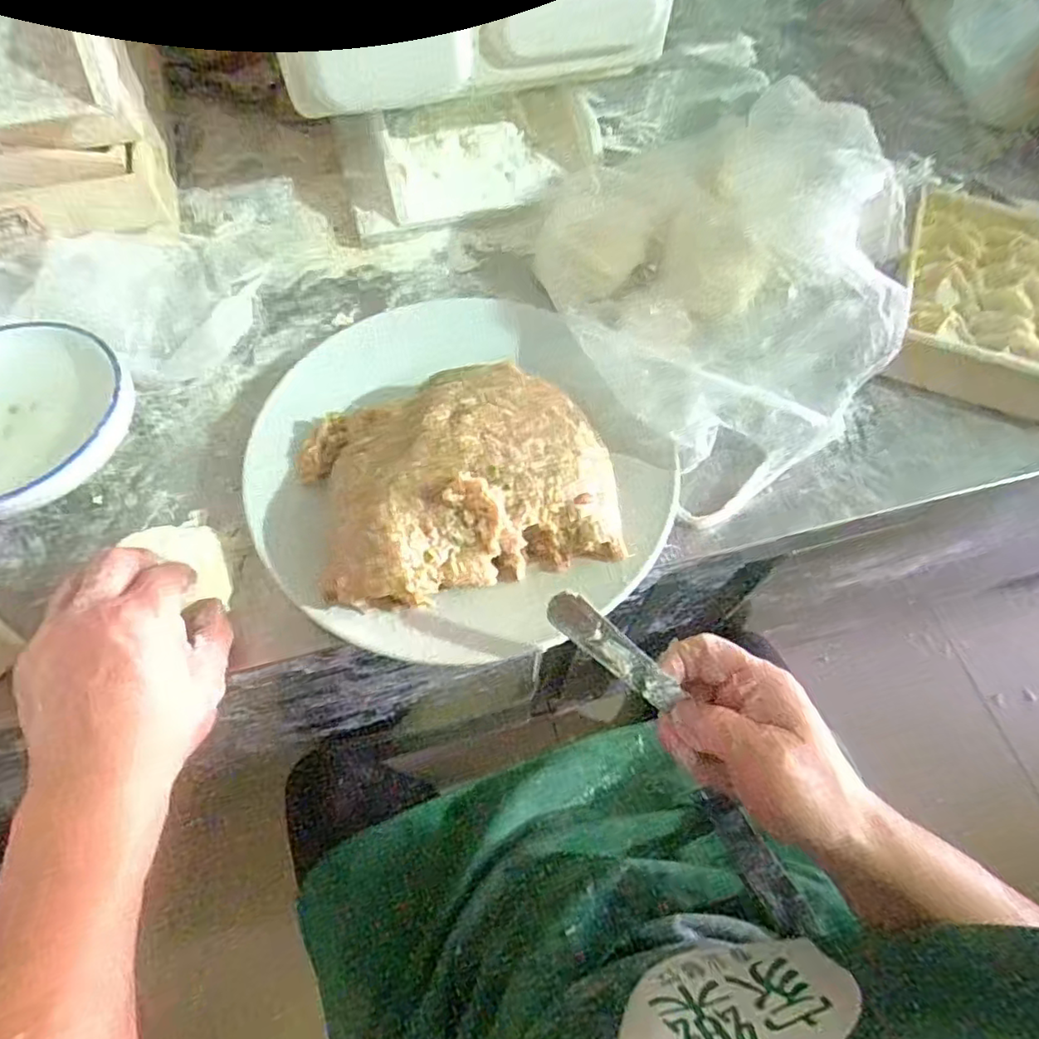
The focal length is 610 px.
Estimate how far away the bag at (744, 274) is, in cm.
45.5
